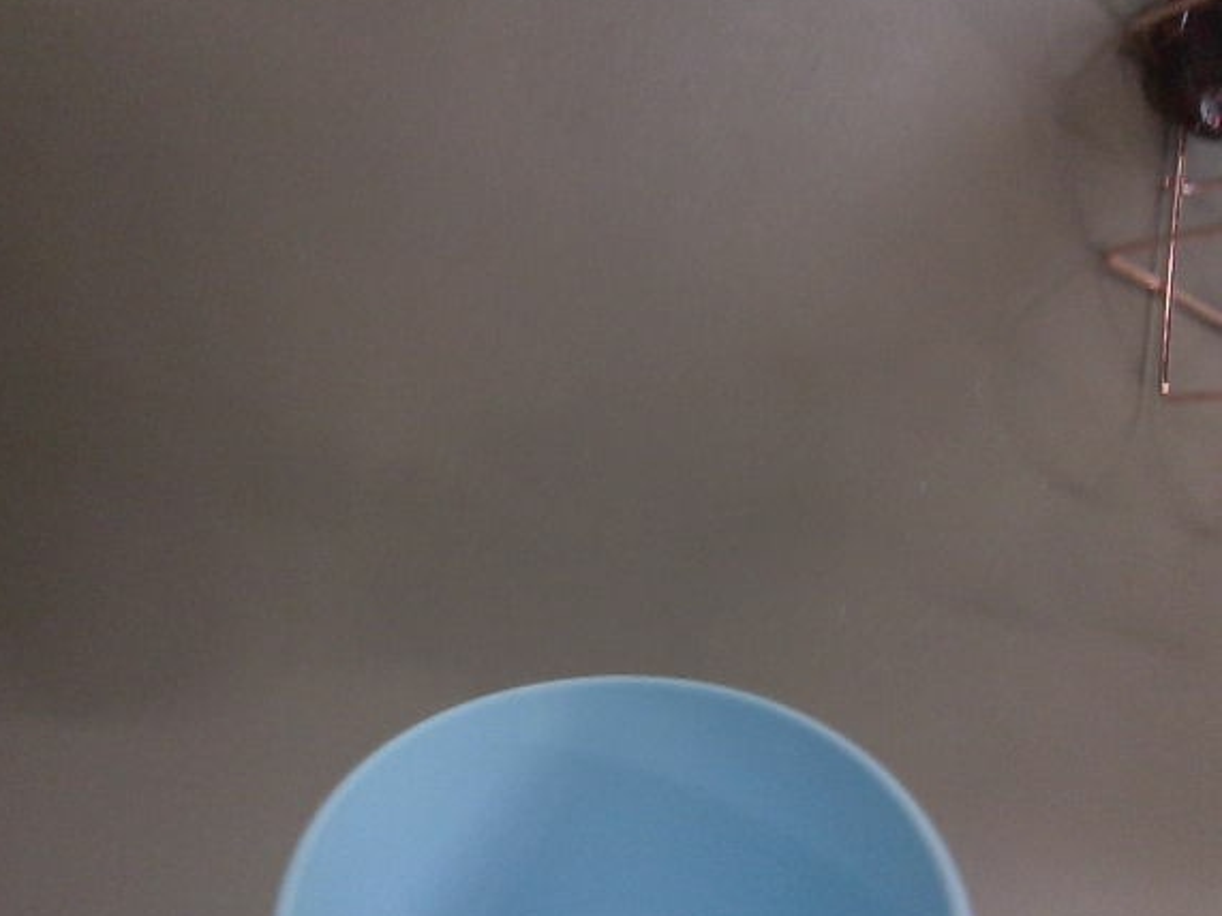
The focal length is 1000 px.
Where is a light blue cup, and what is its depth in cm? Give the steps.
Pixel: (478, 846)
Edges: (300, 844), (940, 844)
Size in the image = 940 - 300 = 640 px
Actual size ~ 10.7 cm
Depth = focal length * actual size / size in the image = 1000 * 10.7 / 640 = 16.7 cm
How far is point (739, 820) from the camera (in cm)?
16.9
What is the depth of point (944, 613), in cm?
34.8
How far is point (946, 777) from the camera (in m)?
0.341
